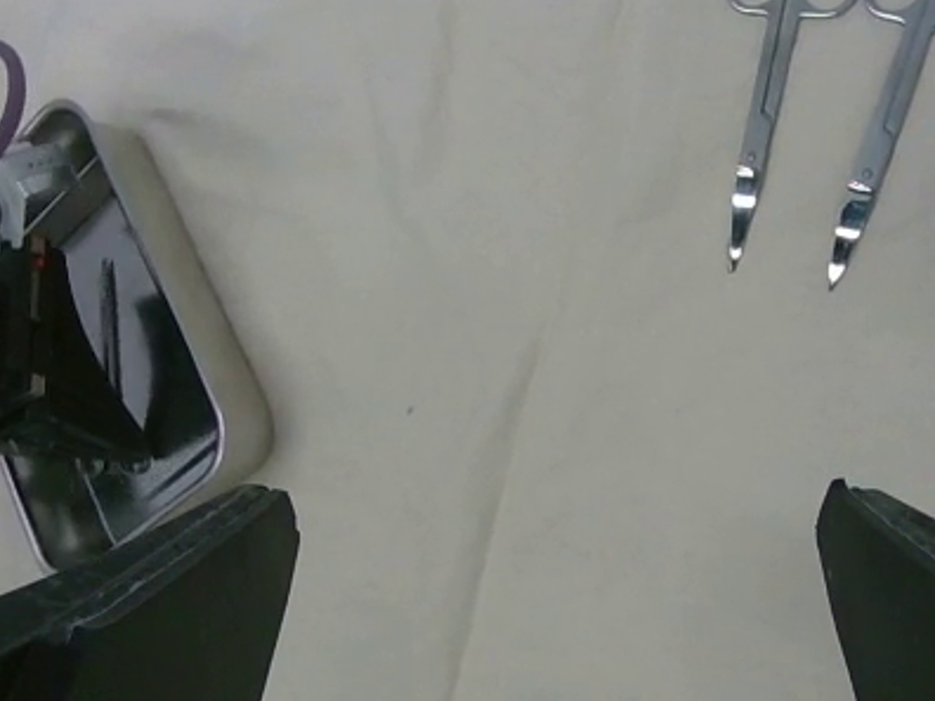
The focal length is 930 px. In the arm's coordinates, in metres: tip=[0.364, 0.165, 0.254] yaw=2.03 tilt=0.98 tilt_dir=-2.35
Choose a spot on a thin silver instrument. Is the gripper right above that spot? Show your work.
Thin silver instrument: at (789, 3)
Spot straight below the gripper: (818, 441)
Gap right in the picture ≈ -0.010 m
Gap up in the picture ≈ 0.181 m
Picture right, in the arm's axes = (cos(yaw), sin(yaw)) = (cos(2.03), sin(2.03)) = (-0.443, 0.896)
Picture up, in the arm's axes = (-sin(yaw), cos(yaw)) = (-0.896, -0.443)
Move = gap right × picture right + gap up × picture up = -0.010 × (-0.443, 0.896) + 0.181 × (-0.896, -0.443) = (-0.158, -0.089) m
New position = tip + move = (0.364, 0.165) + (-0.158, -0.089) = (0.206, 0.076) m
Length of the move = √((-0.158)² + (-0.089)²) = 0.181 m
Lined up (within 0.02 m)? 0.181 ≥ 0.02, so no
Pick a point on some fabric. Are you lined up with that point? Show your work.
Fabric: at (428, 62)
Spot straight below the gripper: (818, 441)
Gap right in the picture ≈ -0.186 m
Gap up in the picture ≈ 0.182 m
Picture right, in the arm's axes = (cos(yaw), sin(yaw)) = (cos(2.03), sin(2.03)) = (-0.443, 0.896)
Picture up, in the arm's axes = (-sin(yaw), cos(yaw)) = (-0.896, -0.443)
Move = gap right × picture right + gap up × picture up = -0.186 × (-0.443, 0.896) + 0.182 × (-0.896, -0.443) = (-0.081, -0.247) m
New position = tip + move = (0.364, 0.165) + (-0.081, -0.247) = (0.283, -0.082) m
Length of the move = √((-0.081)² + (-0.247)²) = 0.260 m
Lined up (within 0.02 m)? 0.260 ≥ 0.02, so no
